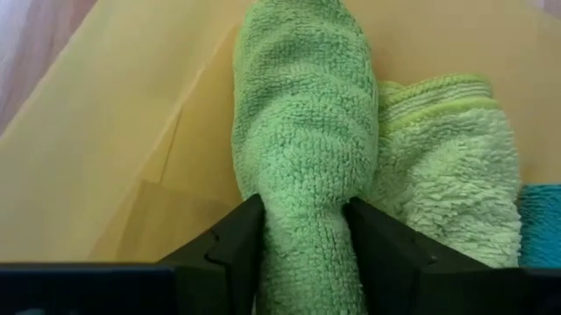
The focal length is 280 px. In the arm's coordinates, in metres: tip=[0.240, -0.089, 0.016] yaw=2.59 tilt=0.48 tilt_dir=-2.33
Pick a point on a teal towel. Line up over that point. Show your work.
Teal towel: at (543, 228)
Where the gripper would land: (309, 209)
Error right in the image ~ 0.114 m
Error up in the image ~ -0.011 m
Image right, in the arm's axes = (cos(yaw), sin(yaw)) = (cos(2.59), sin(2.59)) = (-0.852, 0.524)
Image up, in the arm's axes = (-sin(yaw), cos(yaw)) = (-0.524, -0.852)
Move = error right * image right + error up * image up = 0.114 * (-0.852, 0.524) + (-0.011) * (-0.524, -0.852) = (-0.091, 0.069) m
Goal = tip + move = (0.240, -0.089) + (-0.091, 0.069) = (0.149, -0.020) m
Distance to move = sqrt((-0.091)**2 + 0.069**2) = 0.114 m
Lined up before moving (within 0.02 m)? 0.114 >= 0.02, so no
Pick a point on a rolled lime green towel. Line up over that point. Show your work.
Rolled lime green towel: at (301, 131)
Where the gripper would land: (309, 209)
Error right in the image ~ -0.005 m
Error up in the image ~ 0.027 m
Image right, in the arm's axes = (cos(yaw), sin(yaw)) = (cos(2.59), sin(2.59)) = (-0.852, 0.524)
Image up, in the arm's axes = (-sin(yaw), cos(yaw)) = (-0.524, -0.852)
Move = error right * image right + error up * image up = -0.005 * (-0.852, 0.524) + 0.027 * (-0.524, -0.852) = (-0.010, -0.026) m
Goal = tip + move = (0.240, -0.089) + (-0.010, -0.026) = (0.230, -0.115) m
Distance to move = sqrt((-0.010)**2 + (-0.026)**2) = 0.028 m
Lined up before moving (within 0.02 m)? 0.028 >= 0.02, so no
